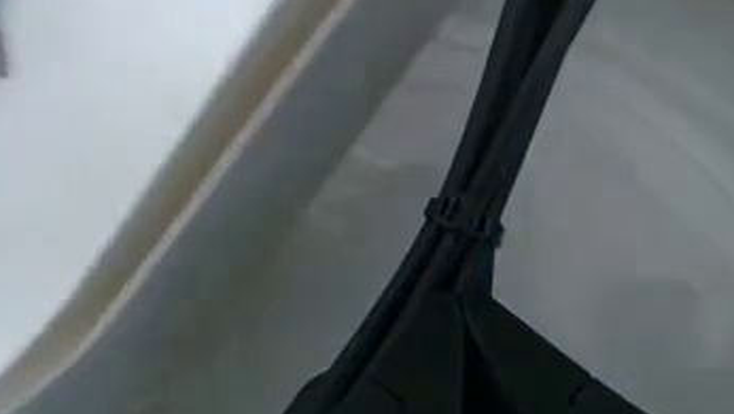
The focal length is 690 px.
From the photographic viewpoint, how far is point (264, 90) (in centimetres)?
12.6

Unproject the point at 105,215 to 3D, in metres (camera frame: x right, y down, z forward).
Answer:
(-0.065, 0.002, 0.176)

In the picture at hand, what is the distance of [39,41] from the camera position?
181 millimetres

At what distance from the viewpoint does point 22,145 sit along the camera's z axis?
0.590 ft

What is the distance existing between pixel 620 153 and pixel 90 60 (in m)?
0.135

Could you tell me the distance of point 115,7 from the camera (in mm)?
178

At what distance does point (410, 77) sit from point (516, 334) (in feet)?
0.314

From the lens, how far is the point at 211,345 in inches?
6.64

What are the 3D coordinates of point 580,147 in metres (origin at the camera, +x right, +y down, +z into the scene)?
(0.052, -0.014, 0.166)

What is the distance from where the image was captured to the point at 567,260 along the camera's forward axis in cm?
16.5

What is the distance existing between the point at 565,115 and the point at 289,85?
2.90 inches

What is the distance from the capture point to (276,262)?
17.1 centimetres

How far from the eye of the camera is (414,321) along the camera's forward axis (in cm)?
9.1

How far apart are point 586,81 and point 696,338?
0.220 feet

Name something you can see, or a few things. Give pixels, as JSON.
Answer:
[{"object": "black cable", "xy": [510, 77]}]

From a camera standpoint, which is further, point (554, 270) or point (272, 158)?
point (554, 270)

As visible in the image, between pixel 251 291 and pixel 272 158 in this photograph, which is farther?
pixel 251 291
